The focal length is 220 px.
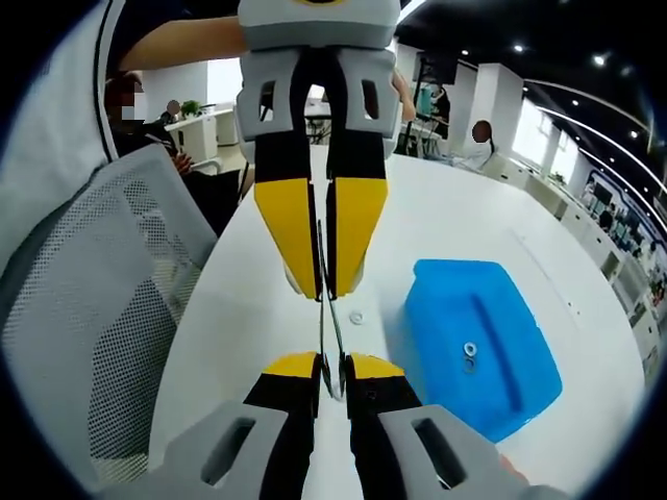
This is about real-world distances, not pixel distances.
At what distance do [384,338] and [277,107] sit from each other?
19.1cm

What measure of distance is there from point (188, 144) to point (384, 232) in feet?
11.550

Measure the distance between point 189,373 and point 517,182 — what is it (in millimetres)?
3575

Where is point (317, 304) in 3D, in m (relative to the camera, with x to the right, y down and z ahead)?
(-0.018, 0.048, 0.210)

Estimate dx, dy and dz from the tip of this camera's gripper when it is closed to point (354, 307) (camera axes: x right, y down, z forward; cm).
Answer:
(1.4, -1.0, 8.7)

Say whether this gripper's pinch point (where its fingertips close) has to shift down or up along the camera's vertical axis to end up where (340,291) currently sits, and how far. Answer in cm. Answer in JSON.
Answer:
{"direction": "up", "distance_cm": 4.8}

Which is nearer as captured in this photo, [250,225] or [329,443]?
[329,443]

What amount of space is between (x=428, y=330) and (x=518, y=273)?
0.264 meters

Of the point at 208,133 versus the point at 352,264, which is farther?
the point at 208,133

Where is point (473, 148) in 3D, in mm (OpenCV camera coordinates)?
(1389, -1076, 1724)

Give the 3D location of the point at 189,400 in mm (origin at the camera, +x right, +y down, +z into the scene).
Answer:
(-117, 116, 117)

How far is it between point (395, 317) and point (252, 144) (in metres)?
0.191

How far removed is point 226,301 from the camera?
0.198 meters

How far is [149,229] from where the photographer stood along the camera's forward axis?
0.186m

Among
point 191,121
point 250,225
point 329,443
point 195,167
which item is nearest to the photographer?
point 329,443

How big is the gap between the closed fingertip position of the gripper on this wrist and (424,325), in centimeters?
8.5

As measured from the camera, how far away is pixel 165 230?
206 mm

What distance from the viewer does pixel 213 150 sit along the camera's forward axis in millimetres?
2769

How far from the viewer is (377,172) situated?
0.081 m

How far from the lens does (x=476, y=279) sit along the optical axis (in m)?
0.214

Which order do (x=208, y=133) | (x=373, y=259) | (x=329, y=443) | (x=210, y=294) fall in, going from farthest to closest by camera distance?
(x=208, y=133), (x=373, y=259), (x=210, y=294), (x=329, y=443)

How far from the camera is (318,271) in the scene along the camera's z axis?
0.273 ft

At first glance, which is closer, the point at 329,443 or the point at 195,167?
the point at 329,443

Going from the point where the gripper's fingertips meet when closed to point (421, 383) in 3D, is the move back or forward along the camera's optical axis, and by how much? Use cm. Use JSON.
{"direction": "forward", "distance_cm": 2.8}

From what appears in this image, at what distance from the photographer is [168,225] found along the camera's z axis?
20.9 cm

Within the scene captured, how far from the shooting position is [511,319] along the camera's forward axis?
172 mm

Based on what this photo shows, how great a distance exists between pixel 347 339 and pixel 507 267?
0.301m
